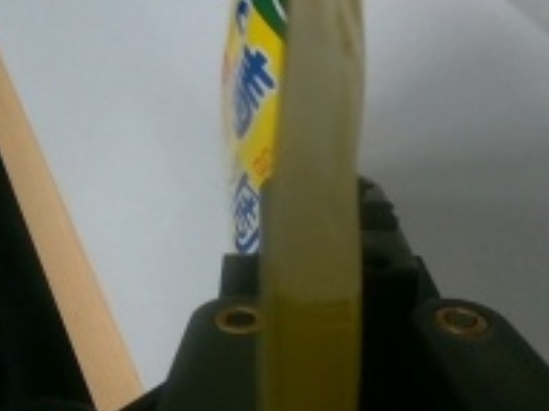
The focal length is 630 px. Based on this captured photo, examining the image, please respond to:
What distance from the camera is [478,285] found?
0.716 ft

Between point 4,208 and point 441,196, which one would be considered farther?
point 4,208

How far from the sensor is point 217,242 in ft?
0.854

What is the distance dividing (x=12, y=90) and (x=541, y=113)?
270 millimetres

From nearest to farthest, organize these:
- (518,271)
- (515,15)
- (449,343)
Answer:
(449,343)
(518,271)
(515,15)

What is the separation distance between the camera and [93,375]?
26.1cm

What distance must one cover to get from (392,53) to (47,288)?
0.213 metres

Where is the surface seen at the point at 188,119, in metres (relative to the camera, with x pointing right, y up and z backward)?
(-0.040, 0.040, -0.288)

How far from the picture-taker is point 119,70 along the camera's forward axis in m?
0.314

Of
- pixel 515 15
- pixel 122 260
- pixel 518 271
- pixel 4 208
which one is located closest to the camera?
pixel 518 271

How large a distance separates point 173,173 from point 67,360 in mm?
116

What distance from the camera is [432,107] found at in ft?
0.811

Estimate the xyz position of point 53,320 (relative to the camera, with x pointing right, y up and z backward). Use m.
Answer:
(-0.116, -0.060, -0.323)

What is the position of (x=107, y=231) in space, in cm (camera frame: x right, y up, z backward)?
(-7.6, -1.2, -28.1)

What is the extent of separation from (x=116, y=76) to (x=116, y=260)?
0.322 ft

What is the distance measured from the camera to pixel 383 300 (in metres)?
0.080

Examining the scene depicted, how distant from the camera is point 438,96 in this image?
24.8 cm

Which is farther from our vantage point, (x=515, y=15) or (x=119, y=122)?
(x=119, y=122)

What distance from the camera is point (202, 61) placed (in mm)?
296

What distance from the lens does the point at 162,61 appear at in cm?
30.6

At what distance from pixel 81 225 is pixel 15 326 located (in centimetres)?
8.8

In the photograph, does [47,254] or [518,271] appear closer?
[518,271]
